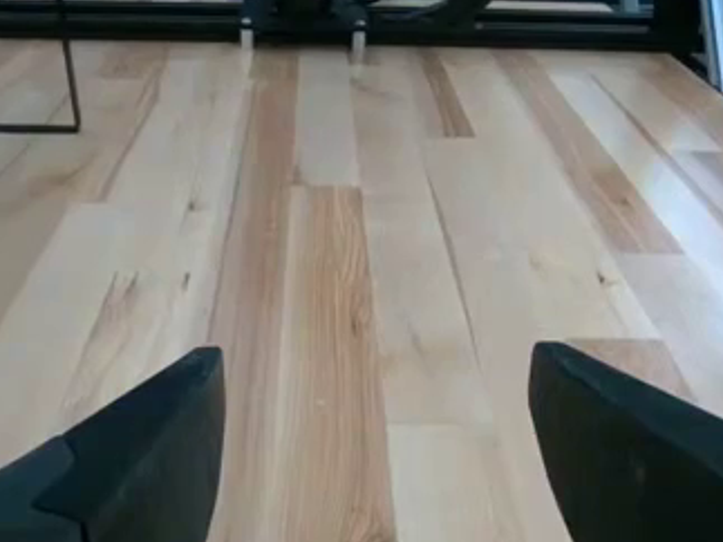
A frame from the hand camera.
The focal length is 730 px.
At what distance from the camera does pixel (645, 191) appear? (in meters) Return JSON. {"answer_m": 0.483}
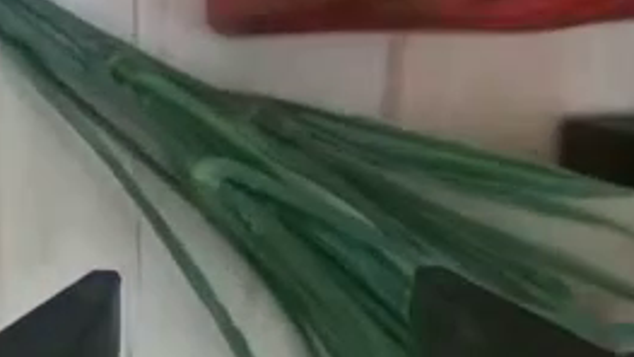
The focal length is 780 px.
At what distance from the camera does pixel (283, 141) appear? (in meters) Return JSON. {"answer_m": 0.133}
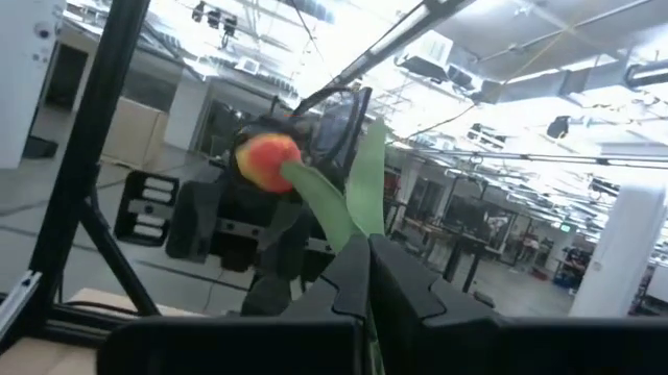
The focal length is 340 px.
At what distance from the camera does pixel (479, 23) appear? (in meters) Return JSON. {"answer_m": 3.034}
